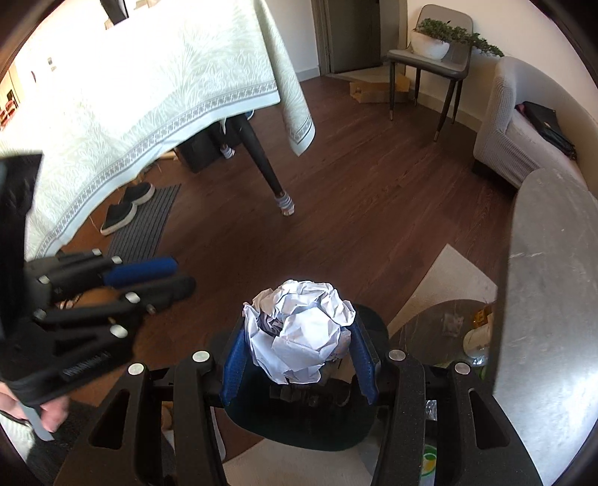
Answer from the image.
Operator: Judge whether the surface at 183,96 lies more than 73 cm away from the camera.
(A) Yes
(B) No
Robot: (B) No
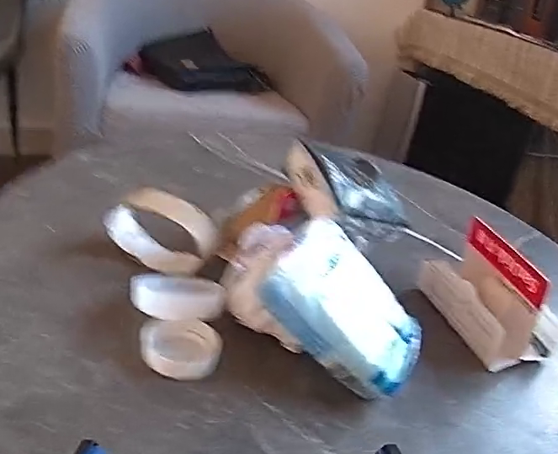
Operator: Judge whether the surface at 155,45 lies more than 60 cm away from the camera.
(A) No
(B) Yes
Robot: (B) Yes
